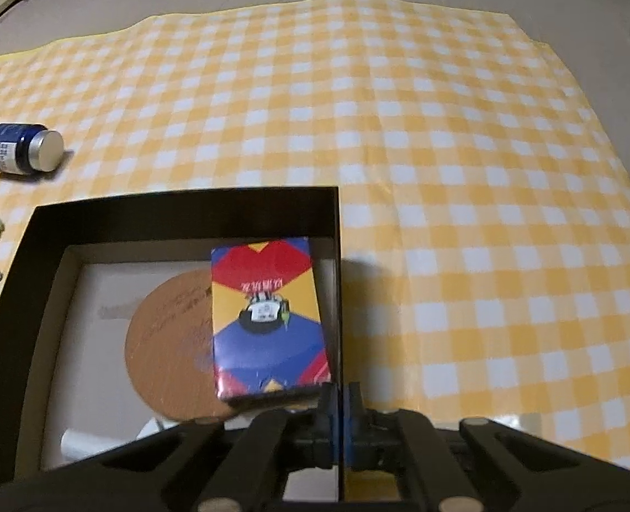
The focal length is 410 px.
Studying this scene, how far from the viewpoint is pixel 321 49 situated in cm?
40.2

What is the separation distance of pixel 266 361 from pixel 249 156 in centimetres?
18.2

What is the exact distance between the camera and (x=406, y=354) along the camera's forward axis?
230 mm

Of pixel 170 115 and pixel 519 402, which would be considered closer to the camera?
pixel 519 402

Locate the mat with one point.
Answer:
(472, 181)

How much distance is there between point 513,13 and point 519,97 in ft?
0.809

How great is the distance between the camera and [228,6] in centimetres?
49.8

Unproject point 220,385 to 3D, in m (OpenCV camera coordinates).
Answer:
(-0.048, 0.064, 0.196)

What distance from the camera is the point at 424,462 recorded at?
0.220ft

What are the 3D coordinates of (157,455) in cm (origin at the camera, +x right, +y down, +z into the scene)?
(-3.2, 3.9, 7.0)

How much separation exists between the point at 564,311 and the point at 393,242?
127 mm

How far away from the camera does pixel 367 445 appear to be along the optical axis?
0.089m

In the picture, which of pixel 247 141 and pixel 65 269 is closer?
pixel 65 269

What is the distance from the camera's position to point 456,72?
381 millimetres

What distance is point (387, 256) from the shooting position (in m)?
0.266

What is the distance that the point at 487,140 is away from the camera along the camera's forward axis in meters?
0.324

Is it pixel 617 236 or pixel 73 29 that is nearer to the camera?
pixel 617 236

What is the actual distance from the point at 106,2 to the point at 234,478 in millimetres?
801
